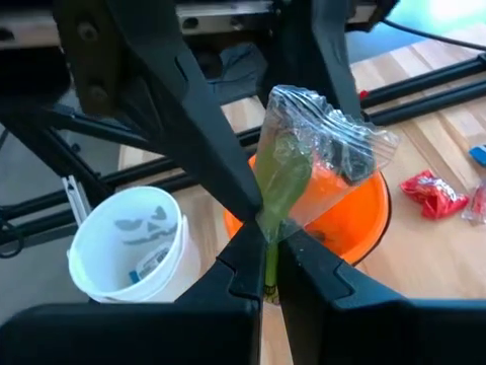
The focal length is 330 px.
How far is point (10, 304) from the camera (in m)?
1.59
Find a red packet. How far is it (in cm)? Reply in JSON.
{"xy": [425, 188], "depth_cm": 42.6}
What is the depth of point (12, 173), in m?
2.20
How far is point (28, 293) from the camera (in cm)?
159.7
